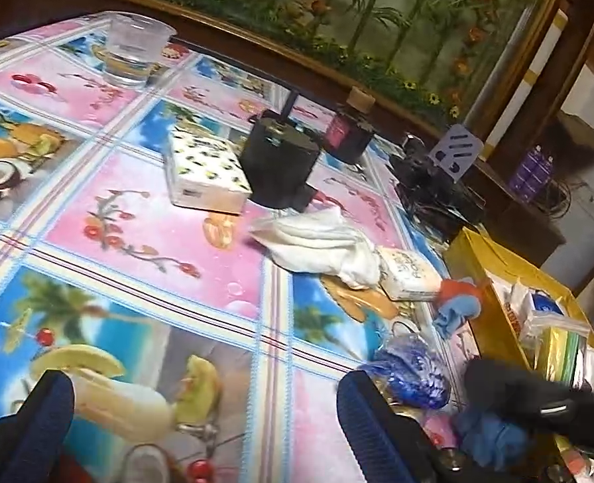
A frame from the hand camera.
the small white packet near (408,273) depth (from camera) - 32.7 cm
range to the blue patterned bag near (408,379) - 22.6 cm
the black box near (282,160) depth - 31.0 cm
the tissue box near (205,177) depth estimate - 27.2 cm
